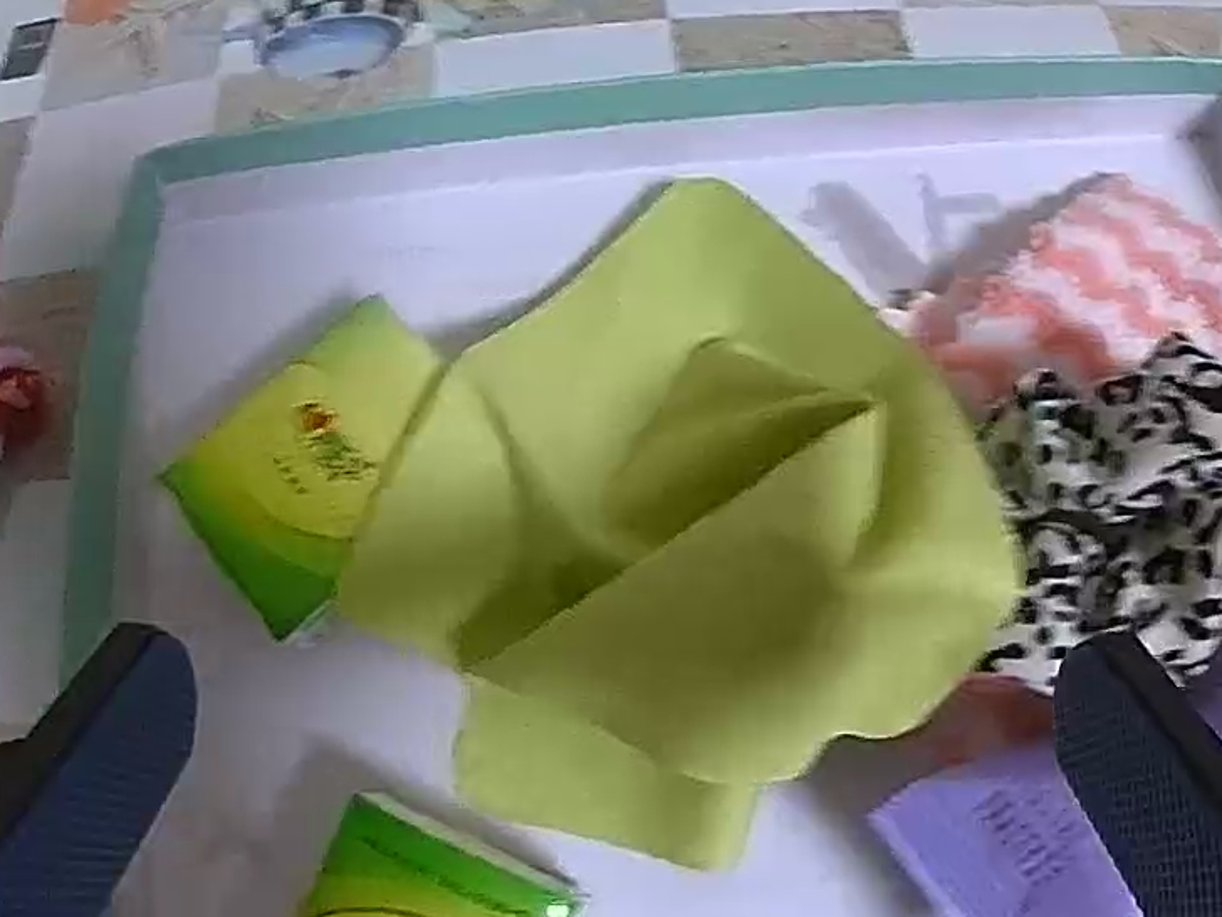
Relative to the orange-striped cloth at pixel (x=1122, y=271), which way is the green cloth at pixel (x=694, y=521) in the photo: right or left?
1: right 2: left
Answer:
2
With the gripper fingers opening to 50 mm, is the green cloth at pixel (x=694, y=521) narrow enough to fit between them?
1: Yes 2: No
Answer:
2
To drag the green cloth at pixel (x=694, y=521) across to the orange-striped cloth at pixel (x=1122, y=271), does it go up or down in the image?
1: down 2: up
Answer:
2
